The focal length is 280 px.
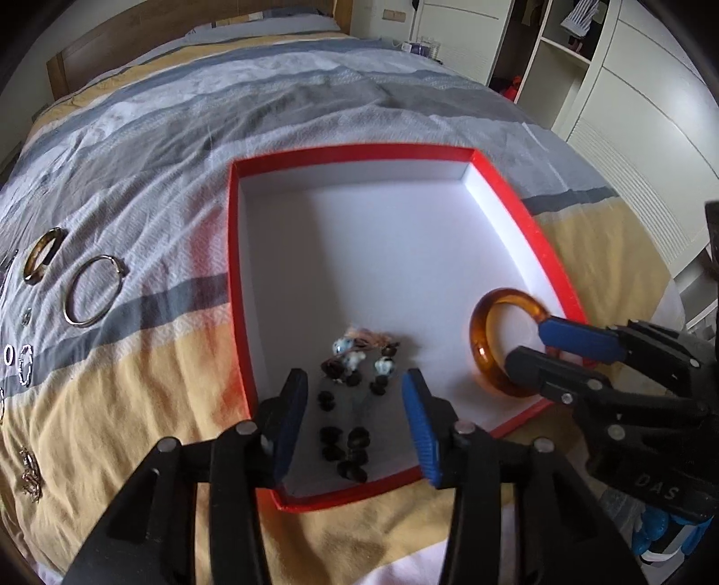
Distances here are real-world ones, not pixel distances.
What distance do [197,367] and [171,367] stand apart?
0.058 feet

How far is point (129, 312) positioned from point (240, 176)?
123mm

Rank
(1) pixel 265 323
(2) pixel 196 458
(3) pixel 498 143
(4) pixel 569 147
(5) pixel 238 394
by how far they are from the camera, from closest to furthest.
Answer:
(2) pixel 196 458 → (5) pixel 238 394 → (1) pixel 265 323 → (3) pixel 498 143 → (4) pixel 569 147

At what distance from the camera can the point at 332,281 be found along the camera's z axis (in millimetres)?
172

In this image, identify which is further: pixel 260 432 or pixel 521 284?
pixel 521 284

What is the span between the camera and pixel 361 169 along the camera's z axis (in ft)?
0.662

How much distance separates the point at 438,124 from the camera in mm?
291

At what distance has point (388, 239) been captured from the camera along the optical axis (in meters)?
0.193

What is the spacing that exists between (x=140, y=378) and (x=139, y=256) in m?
0.100

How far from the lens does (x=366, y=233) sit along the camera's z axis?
0.633ft

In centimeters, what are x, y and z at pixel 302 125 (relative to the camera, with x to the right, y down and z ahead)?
(-5.7, -18.8, 24.6)

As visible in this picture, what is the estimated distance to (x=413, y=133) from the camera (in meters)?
0.263

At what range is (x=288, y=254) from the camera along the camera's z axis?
0.176 metres

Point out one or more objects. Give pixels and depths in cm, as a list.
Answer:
- striped bedspread (157,135): 25.6 cm

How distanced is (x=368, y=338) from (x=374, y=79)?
48.7 cm

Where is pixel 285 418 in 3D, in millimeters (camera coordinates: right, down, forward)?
(-23, 38, 83)

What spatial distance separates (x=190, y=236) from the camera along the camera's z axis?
0.570ft

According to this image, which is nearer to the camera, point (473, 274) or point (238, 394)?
point (238, 394)
